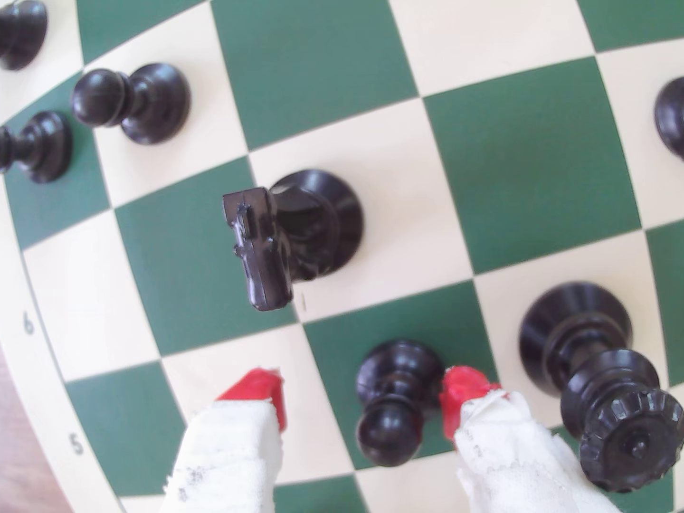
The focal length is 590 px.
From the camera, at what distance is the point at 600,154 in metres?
0.106

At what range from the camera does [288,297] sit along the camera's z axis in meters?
0.088

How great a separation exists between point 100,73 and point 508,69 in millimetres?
79

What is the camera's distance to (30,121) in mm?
122

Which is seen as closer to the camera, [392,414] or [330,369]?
[392,414]

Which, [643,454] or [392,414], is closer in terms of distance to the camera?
[643,454]

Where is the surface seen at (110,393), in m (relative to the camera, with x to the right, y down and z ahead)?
(-0.061, 0.035, 0.138)

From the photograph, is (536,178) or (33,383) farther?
(33,383)

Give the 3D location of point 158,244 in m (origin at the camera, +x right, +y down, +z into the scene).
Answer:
(-0.042, -0.003, 0.127)

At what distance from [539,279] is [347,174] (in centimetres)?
4.4

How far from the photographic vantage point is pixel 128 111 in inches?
4.10

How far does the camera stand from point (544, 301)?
0.111 meters

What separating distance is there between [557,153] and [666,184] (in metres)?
0.025

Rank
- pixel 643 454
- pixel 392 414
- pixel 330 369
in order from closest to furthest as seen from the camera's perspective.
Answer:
pixel 643 454, pixel 392 414, pixel 330 369

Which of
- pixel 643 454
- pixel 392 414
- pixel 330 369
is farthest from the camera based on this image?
pixel 330 369

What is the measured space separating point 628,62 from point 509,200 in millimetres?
39

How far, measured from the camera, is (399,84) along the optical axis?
0.365 ft

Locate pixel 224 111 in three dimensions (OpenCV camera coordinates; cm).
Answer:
(-2.5, -3.1, 11.9)

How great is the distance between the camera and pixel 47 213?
0.132m

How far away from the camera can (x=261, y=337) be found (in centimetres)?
12.6

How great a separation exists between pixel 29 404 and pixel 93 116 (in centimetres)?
9.8

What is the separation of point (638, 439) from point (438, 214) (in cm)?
6.2

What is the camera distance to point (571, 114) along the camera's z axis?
106 mm
